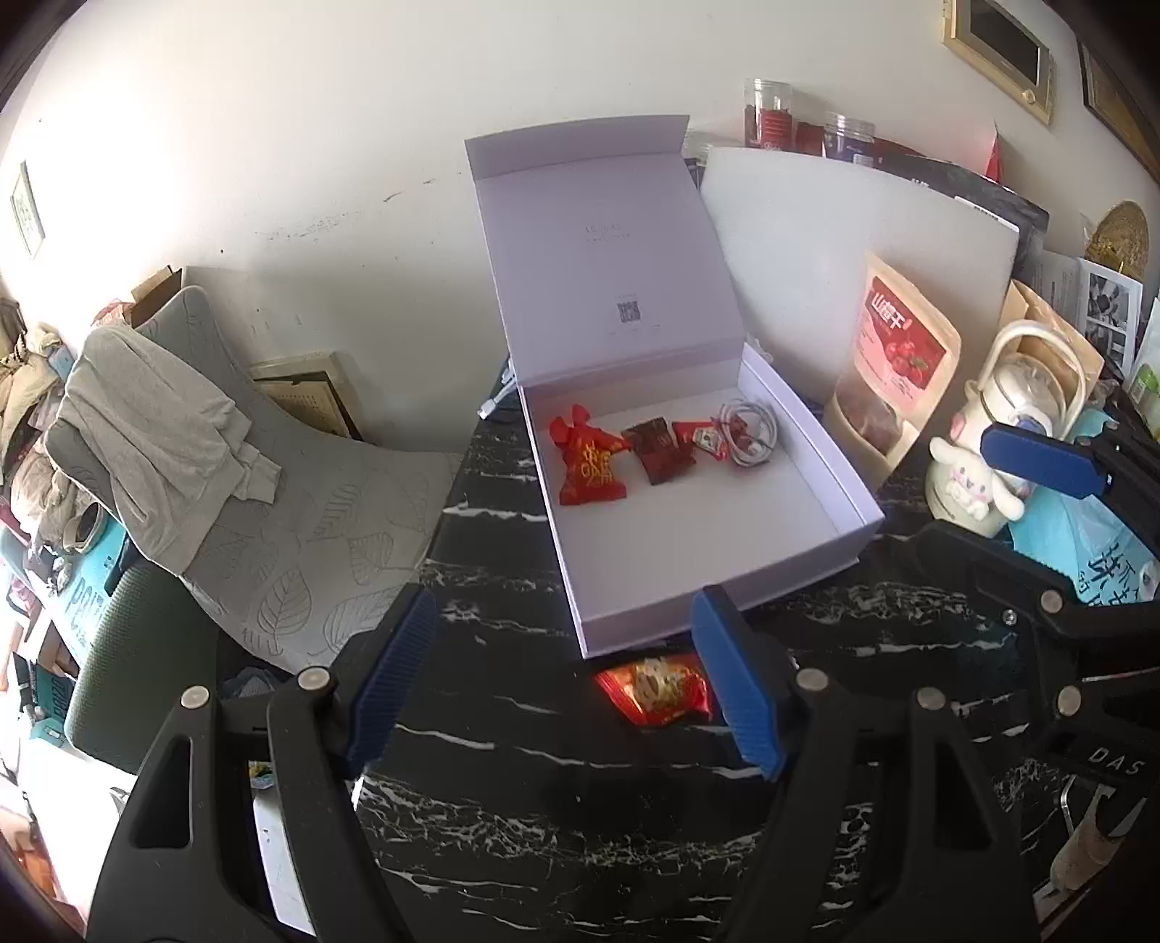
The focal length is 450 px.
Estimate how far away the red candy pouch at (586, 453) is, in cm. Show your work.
Actual size ≈ 5.5 cm
Edges: (561, 458), (629, 447)
Apparent size = √((629 - 561)² + (458 - 447)²) = 69 px
Distance = focal length × actual size / apparent size = 450 × 5.5 / 69 = 35.9 cm
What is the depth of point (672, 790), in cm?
20.8
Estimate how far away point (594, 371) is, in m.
0.385
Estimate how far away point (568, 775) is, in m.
0.223
